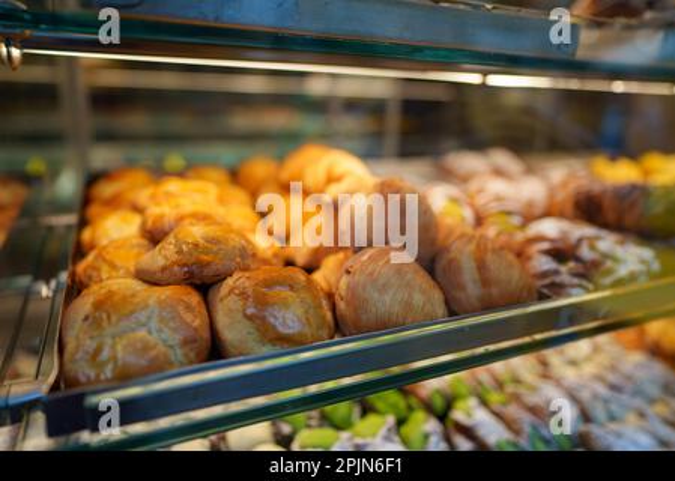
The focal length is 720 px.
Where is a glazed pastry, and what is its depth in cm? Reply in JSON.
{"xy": [131, 331], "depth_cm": 48.5}
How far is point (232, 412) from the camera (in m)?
0.50
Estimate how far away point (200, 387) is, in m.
0.46
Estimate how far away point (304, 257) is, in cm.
60.7
